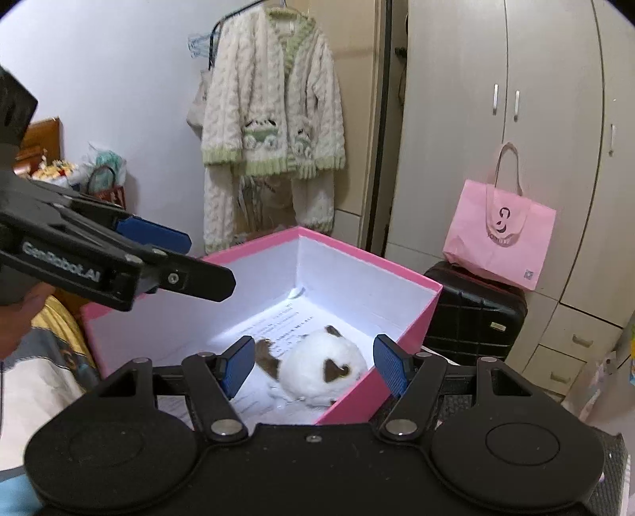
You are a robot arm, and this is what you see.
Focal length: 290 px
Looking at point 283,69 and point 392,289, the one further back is point 283,69.
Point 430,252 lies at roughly 99.8 centimetres from the camera.
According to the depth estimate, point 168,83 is 106.5 centimetres from the camera.
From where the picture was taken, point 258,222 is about 152.5 centimetres away.
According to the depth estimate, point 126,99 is 96.1 centimetres from the camera.
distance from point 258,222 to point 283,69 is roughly 83.6 centimetres
